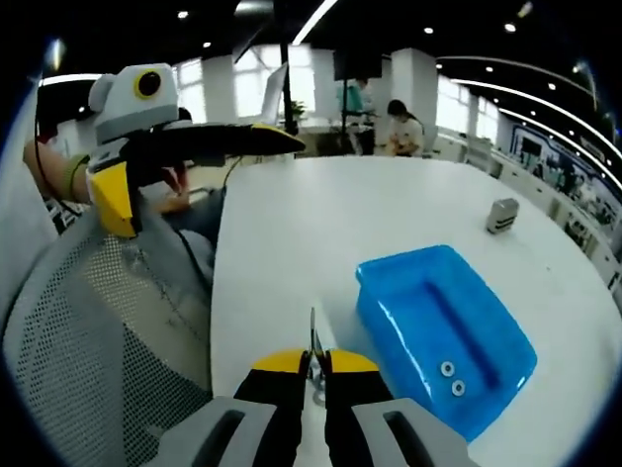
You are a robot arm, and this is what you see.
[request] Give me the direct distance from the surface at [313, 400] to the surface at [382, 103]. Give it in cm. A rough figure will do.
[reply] 481 cm
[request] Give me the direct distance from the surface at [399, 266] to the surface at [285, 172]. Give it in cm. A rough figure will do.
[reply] 45 cm
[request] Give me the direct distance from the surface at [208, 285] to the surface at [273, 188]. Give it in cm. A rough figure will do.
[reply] 29 cm
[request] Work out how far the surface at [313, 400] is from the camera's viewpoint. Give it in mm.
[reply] 122 mm
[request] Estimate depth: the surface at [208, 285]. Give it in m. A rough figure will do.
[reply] 0.22 m
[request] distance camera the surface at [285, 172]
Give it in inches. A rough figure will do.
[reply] 22 in
